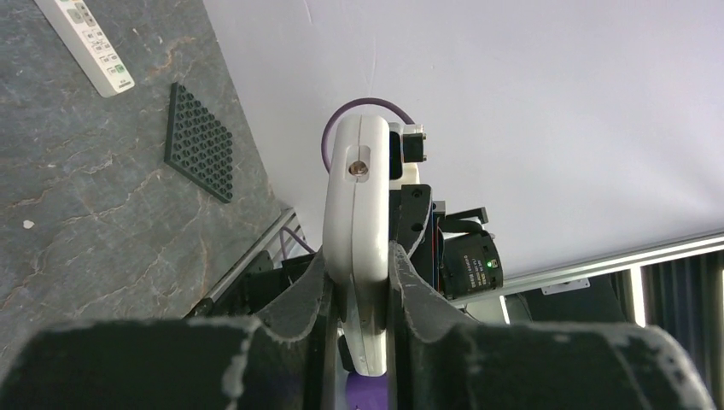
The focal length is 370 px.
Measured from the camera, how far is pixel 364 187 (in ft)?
0.32

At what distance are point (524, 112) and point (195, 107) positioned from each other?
23.30 inches

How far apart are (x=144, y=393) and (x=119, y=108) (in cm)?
45.2

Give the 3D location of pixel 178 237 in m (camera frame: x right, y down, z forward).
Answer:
(-0.222, 0.039, 0.431)

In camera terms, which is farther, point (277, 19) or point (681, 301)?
point (681, 301)

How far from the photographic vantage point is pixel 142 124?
41.9cm

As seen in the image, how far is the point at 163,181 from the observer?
42.9cm

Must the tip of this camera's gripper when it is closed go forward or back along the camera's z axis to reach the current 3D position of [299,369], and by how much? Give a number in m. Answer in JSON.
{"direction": "back", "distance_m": 0.098}

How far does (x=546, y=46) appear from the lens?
682 mm

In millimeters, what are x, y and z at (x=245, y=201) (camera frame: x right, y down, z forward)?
(-205, -7, 617)

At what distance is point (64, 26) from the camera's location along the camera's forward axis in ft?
1.10

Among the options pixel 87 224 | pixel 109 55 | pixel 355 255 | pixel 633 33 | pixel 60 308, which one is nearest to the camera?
pixel 355 255

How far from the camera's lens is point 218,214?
52.4 cm

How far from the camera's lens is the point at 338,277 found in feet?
0.32

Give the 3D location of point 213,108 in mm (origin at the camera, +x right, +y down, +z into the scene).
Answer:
(-249, -157, 592)

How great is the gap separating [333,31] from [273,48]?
0.402ft

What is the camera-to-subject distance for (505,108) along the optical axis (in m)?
0.72

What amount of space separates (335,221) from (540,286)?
855mm

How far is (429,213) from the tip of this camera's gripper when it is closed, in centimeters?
12.2

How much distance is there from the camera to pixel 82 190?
32.3 centimetres

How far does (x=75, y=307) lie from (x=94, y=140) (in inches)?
6.22

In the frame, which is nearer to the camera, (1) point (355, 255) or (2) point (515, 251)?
(1) point (355, 255)

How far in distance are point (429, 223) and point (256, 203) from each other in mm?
467

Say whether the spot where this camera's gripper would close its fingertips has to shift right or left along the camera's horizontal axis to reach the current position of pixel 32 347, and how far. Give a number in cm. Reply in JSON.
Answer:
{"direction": "left", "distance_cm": 2.9}

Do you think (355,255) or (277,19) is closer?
(355,255)

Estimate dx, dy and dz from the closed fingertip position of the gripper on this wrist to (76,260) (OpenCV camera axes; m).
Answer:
(-0.238, 0.026, 0.151)

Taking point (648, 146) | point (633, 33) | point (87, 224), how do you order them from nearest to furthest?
point (87, 224)
point (633, 33)
point (648, 146)
